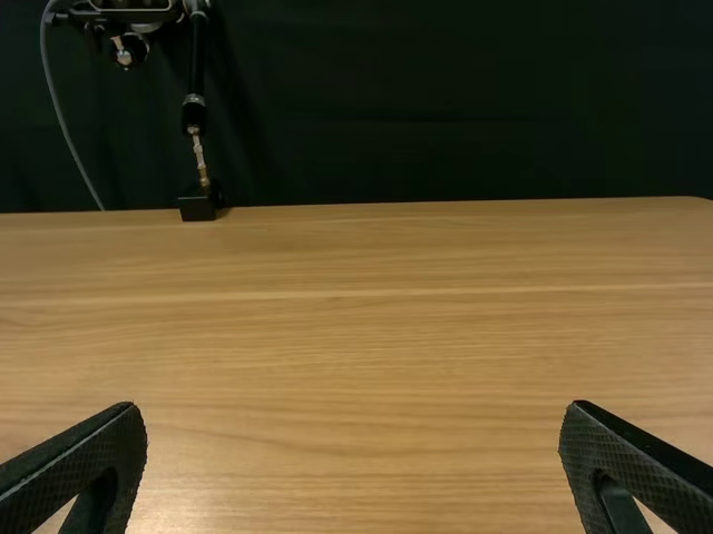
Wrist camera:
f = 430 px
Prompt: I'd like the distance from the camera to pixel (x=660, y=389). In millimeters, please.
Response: about 301mm

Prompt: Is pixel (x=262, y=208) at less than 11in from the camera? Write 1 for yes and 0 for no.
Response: 0

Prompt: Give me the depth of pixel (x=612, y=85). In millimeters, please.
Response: about 622mm

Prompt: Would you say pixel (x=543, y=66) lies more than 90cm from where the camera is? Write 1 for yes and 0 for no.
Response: 0

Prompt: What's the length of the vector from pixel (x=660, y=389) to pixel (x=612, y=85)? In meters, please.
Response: about 0.505m

